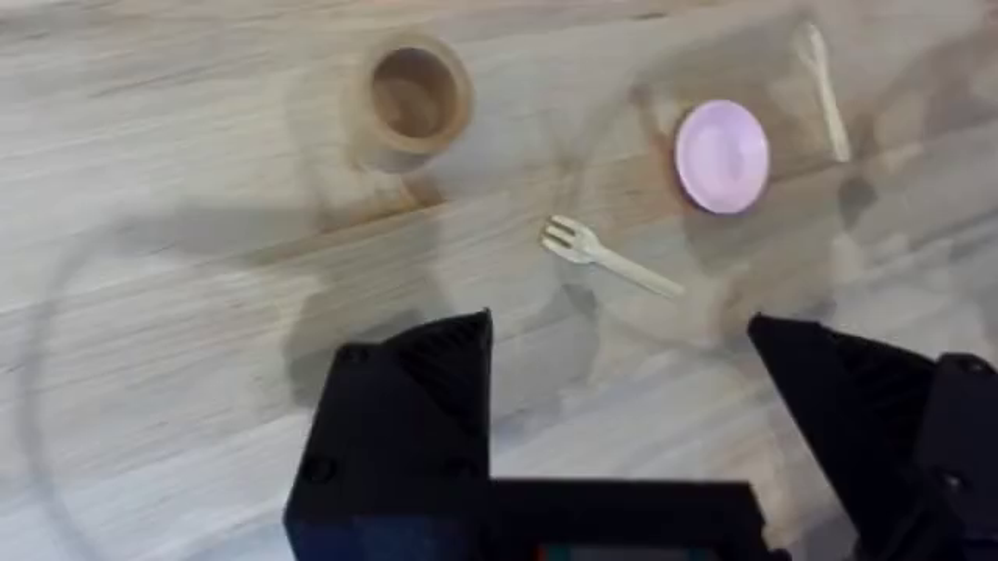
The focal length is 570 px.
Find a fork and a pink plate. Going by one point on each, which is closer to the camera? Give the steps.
Fork: at (569, 240), depth ≈ 36.8 cm
Pink plate: at (722, 145), depth ≈ 40.6 cm
Comparison: 36.8 < 40.6
Closer: fork
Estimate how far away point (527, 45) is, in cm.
35.8
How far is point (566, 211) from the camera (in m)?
0.369
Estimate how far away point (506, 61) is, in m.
0.353
